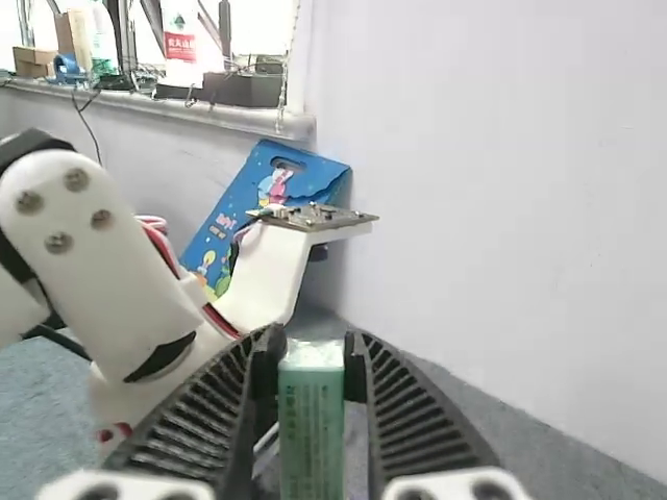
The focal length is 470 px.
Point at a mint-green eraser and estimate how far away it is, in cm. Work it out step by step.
Position in the image: (311, 370)
Edge pixels: (278, 420), (343, 419)
Apparent size = √((343 - 278)² + (420 - 419)²) = 65 px
Actual size ≈ 1.6 cm
Distance from the camera = focal length × actual size / apparent size = 470 × 1.6 / 65 = 11.6 cm
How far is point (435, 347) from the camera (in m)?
0.598
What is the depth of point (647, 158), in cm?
40.5
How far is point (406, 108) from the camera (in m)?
0.556
